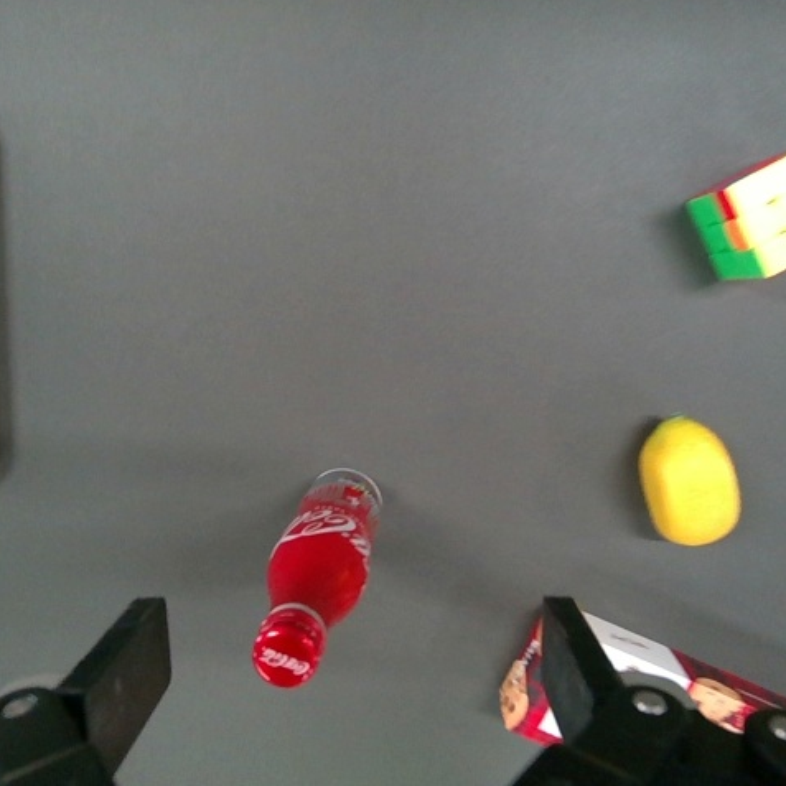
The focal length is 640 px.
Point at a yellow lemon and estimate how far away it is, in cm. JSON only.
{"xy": [687, 480], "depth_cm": 38.3}
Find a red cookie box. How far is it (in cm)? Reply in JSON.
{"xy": [719, 699], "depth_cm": 41.3}
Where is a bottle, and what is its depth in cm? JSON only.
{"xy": [317, 572], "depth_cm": 30.7}
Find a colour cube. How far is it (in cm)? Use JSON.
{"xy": [776, 208], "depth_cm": 34.6}
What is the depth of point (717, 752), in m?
0.091
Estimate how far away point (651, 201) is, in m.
0.402
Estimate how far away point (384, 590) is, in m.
0.450
